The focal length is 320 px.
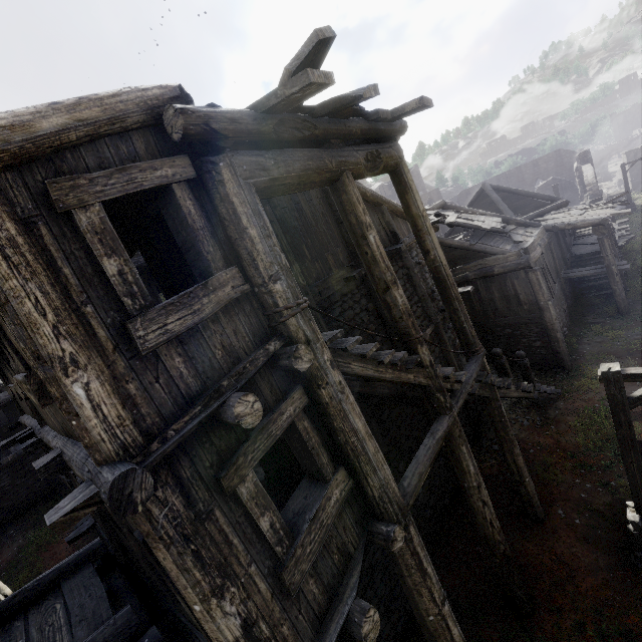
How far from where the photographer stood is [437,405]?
6023 mm

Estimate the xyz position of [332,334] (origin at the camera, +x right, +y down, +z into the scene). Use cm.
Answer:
(15, 18, 429)

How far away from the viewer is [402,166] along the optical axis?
6695mm

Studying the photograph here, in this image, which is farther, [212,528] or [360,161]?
[360,161]

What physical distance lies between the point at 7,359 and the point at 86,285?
9.88 ft

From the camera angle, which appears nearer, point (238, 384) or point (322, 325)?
point (238, 384)

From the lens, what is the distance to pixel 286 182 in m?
4.17

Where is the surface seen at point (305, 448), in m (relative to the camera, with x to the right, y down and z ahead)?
(-0.19, 1.56, 3.91)

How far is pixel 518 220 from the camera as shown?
668 inches

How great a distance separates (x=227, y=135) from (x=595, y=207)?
69.6ft

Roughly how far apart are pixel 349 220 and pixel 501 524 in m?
9.26

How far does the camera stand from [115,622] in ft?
12.2

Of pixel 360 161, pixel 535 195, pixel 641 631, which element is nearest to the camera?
pixel 360 161

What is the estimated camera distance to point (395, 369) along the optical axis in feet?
17.1

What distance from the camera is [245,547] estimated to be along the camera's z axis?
3.12 meters

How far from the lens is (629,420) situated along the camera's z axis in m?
6.11

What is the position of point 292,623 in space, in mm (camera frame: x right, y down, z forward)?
(-291, 3075, 3264)

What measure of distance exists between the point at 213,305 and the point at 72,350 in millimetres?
1236

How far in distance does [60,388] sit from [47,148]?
1903 millimetres

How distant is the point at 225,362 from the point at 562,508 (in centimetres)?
1041

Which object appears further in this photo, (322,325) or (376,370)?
(322,325)

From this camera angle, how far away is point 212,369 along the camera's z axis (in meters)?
3.26

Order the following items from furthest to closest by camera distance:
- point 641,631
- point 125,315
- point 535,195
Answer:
point 535,195 → point 641,631 → point 125,315
